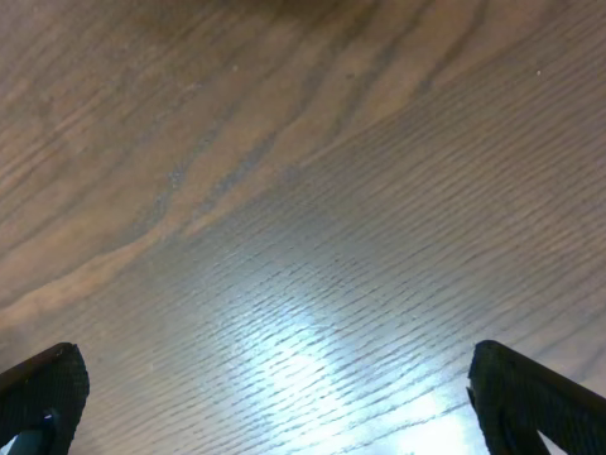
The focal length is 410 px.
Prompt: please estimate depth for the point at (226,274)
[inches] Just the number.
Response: 9.1

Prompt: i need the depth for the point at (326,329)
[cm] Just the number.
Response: 23.6

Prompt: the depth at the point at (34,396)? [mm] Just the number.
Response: 73

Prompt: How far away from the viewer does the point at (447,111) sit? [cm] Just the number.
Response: 20.7

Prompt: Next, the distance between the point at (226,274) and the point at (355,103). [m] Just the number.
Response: 0.115

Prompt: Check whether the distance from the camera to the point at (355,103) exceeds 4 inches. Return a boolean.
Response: true

